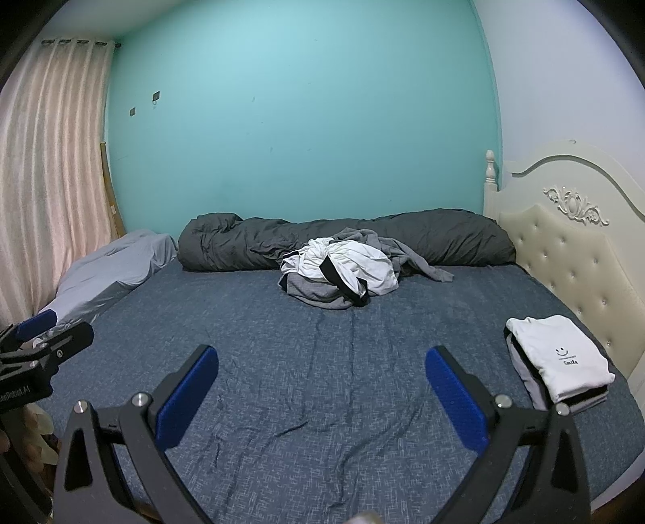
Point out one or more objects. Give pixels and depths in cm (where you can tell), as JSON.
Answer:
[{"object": "headboard", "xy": [572, 258]}, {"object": "rolled duvet", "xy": [443, 238], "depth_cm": 103.3}, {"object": "blue bedsheet", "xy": [322, 342], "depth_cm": 70.5}]

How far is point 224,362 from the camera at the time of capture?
0.634 m

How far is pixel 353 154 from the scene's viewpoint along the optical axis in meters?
1.255

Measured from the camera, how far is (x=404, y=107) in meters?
1.093

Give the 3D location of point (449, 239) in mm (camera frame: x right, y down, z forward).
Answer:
(587, -167, 1021)

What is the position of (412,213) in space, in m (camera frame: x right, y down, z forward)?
(0.510, -0.352, 1.303)

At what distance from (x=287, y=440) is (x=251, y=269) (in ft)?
2.852

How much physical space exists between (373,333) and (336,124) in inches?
44.16

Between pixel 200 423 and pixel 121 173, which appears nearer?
pixel 200 423

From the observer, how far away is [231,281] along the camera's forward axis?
1081 mm

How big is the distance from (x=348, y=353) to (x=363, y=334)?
0.311 ft

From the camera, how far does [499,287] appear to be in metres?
0.835

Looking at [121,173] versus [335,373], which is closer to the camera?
[335,373]

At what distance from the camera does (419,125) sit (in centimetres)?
112.6

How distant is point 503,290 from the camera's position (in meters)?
0.814

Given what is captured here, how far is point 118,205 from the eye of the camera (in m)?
1.504

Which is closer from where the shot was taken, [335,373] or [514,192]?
[335,373]

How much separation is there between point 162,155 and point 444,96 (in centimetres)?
186.0
